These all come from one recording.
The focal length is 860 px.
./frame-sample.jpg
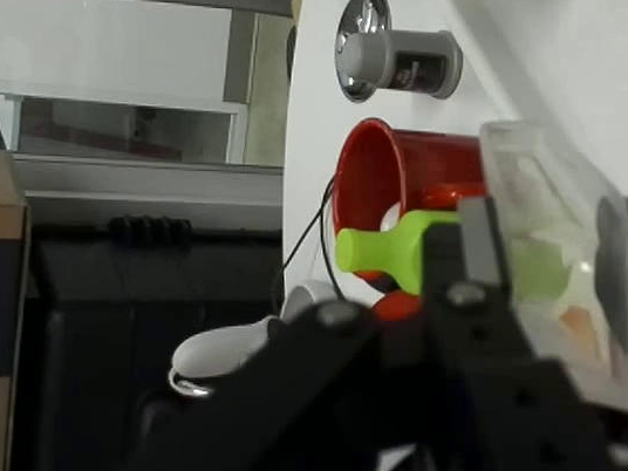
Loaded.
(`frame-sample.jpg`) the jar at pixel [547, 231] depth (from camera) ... 6 inches
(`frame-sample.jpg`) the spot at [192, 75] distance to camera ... 98 inches
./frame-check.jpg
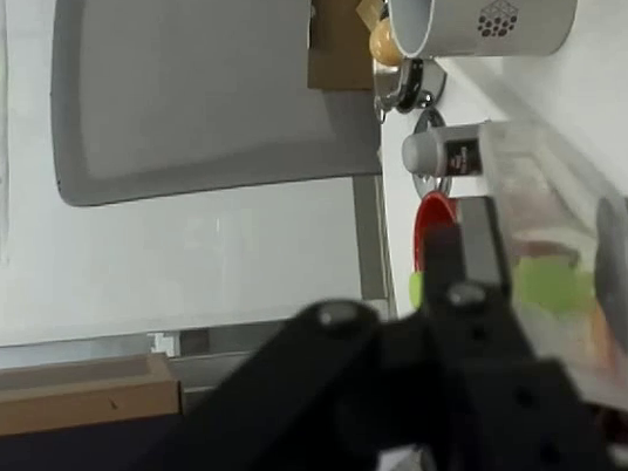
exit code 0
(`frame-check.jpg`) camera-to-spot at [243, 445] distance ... 4 inches
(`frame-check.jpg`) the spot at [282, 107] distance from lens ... 46 inches
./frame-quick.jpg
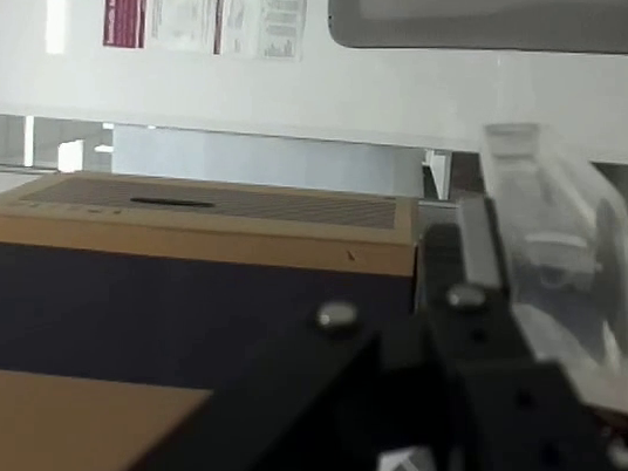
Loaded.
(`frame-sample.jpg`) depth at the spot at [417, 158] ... 18 inches
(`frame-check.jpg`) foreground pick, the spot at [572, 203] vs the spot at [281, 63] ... the spot at [572, 203]
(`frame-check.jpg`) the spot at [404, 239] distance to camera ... 35 inches
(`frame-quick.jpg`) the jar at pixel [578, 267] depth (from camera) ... 6 inches
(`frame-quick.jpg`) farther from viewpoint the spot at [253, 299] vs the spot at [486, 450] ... the spot at [253, 299]
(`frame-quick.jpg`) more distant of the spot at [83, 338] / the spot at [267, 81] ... the spot at [267, 81]
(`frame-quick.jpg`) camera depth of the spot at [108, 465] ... 39 inches
